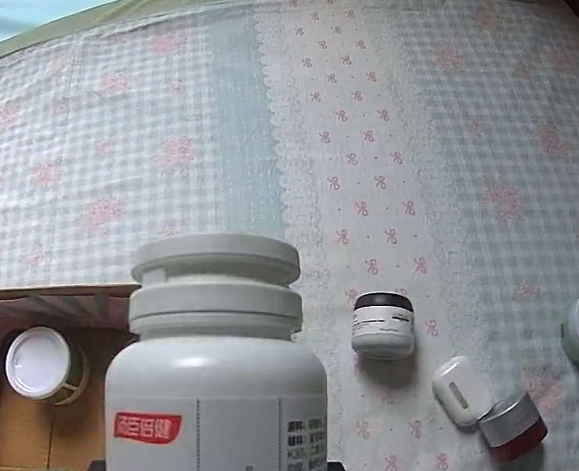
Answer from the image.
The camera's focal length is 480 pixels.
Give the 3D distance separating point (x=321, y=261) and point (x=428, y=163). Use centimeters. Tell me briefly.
roughly 16.3 cm

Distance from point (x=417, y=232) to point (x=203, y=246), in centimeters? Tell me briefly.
~39.8 cm

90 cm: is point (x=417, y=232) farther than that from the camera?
No.

